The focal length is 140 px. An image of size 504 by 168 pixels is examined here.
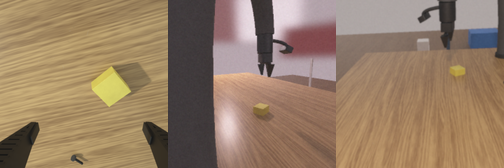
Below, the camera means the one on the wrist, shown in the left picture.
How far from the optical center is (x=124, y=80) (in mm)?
261

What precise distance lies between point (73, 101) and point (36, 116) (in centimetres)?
8.6

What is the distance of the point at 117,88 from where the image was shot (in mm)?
236

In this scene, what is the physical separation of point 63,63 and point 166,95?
20.8 cm

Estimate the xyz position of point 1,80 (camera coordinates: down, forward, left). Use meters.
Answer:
(-0.006, 0.260, 0.148)

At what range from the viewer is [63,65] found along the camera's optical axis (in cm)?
24.8

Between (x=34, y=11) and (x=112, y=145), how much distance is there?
1.039 feet

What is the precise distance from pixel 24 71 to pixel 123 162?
0.33 metres

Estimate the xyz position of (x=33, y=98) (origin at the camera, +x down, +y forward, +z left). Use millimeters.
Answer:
(27, 277, 97)

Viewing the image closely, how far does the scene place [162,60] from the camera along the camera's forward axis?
0.24m

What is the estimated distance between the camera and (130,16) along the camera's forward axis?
21.3 cm

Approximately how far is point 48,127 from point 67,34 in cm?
19.9

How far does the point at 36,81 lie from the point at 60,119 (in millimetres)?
95

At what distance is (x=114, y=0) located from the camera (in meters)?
0.20

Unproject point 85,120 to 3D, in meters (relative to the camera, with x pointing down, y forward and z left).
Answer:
(0.078, 0.303, -0.003)

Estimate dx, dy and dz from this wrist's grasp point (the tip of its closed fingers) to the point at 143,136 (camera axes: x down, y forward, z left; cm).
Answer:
(8.4, 20.2, -13.1)

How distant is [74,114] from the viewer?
11.66 inches

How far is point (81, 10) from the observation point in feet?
0.69

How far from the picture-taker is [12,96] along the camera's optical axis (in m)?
0.28
